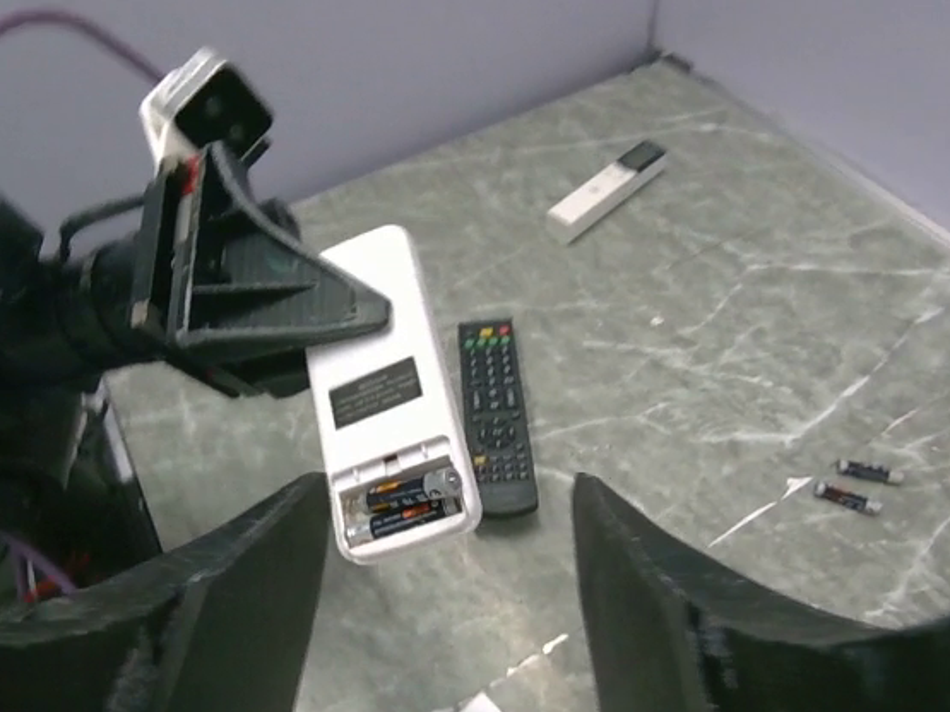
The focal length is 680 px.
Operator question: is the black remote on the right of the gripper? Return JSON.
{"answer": true}
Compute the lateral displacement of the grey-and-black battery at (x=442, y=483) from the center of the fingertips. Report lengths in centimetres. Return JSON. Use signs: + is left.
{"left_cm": 0.5}
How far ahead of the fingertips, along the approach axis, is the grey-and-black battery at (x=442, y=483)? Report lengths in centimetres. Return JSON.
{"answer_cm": 4.8}
